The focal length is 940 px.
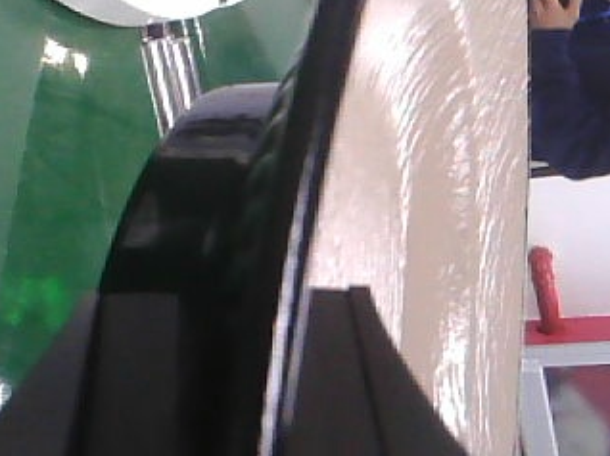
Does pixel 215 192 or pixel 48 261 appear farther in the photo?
pixel 48 261

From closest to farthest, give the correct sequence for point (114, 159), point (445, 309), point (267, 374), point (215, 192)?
1. point (267, 374)
2. point (215, 192)
3. point (445, 309)
4. point (114, 159)

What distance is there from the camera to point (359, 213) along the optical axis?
0.193m

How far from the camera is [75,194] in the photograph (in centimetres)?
48.7

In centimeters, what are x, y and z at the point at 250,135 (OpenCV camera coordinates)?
(-0.8, -1.3, 13.1)

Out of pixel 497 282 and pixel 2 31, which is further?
pixel 2 31

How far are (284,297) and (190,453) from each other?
0.017 m

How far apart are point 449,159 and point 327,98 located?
0.136 metres

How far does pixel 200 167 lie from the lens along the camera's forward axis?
0.126 metres

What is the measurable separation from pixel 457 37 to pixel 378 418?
0.143m

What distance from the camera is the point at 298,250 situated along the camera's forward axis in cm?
9.7

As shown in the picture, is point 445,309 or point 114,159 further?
point 114,159

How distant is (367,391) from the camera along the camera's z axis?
0.097m

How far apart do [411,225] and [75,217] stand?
11.71 inches

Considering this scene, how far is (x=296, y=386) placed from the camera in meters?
0.094

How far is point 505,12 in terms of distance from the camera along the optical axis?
0.777 feet

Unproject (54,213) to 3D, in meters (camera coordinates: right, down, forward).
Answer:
(-0.124, -0.007, 0.463)

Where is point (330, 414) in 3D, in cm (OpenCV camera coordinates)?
(0.2, 1.8, 9.3)

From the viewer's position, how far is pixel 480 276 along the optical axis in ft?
0.857

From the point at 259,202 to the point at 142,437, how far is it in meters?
0.027

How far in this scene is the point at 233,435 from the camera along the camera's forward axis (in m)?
0.089

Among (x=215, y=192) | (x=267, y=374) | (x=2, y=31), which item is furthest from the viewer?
(x=2, y=31)
